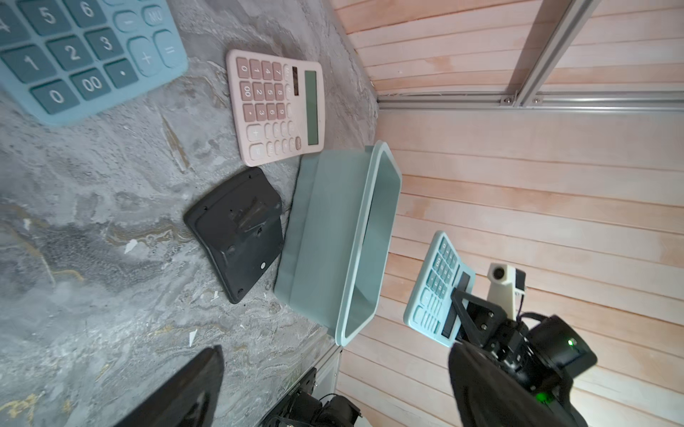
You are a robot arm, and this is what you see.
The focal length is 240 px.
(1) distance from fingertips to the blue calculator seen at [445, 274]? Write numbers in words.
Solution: Two hundred eighty-seven millimetres.
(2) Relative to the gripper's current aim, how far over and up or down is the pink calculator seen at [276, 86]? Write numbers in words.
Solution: Left by seventy-five millimetres; up by ninety-one millimetres.
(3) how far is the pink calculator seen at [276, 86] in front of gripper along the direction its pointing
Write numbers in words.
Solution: Two hundred seventy-eight millimetres.
